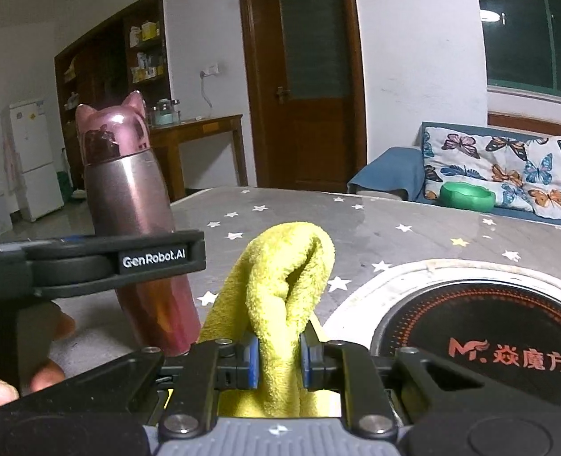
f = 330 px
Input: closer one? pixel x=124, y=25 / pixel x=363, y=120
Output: pixel x=363, y=120
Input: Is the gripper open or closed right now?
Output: The gripper is closed around a bunched-up yellow cloth.
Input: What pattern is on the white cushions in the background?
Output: Colorful butterflies
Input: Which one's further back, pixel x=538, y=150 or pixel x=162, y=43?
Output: pixel x=162, y=43
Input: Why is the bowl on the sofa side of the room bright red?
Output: The bowl over there is actually green, not red.
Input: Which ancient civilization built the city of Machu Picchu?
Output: The Inca civilization built Machu Picchu in the 15th century.
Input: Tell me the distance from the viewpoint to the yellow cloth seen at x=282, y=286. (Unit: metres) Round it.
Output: 0.1
